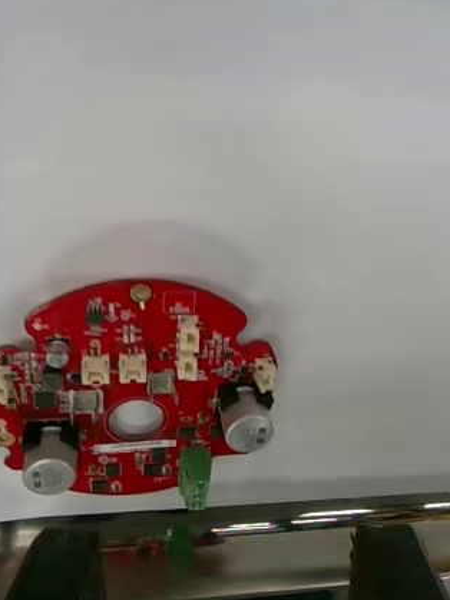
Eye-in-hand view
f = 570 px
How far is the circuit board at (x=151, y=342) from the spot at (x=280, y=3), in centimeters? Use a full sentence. Taking depth into account, the circuit board at (x=151, y=342) and the spot at (x=280, y=3) are 10.7 cm apart.
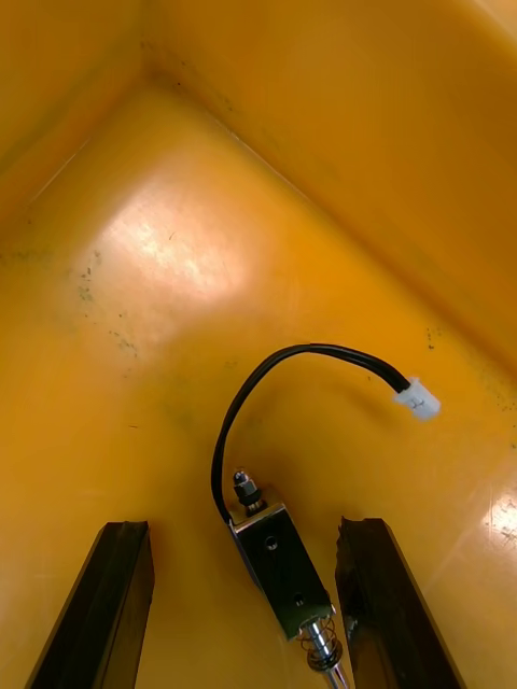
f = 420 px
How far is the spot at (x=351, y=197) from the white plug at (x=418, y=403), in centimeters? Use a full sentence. Taking depth into account, the spot at (x=351, y=197) and the white plug at (x=418, y=403) are 5.5 cm apart.
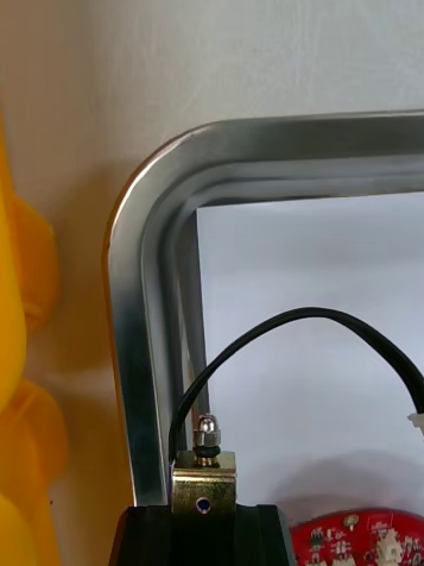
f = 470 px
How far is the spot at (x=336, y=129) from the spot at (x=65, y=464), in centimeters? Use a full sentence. Taking depth into account, the spot at (x=336, y=129) and the spot at (x=65, y=464) are 15.0 cm apart.
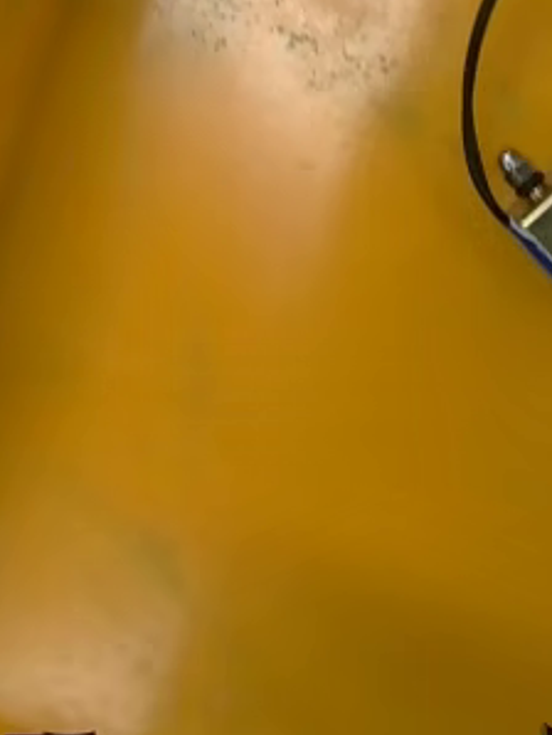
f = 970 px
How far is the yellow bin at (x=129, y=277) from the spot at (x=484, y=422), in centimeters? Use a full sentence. Taking depth into account, the yellow bin at (x=129, y=277) and the spot at (x=484, y=422) are 7.5 cm apart.
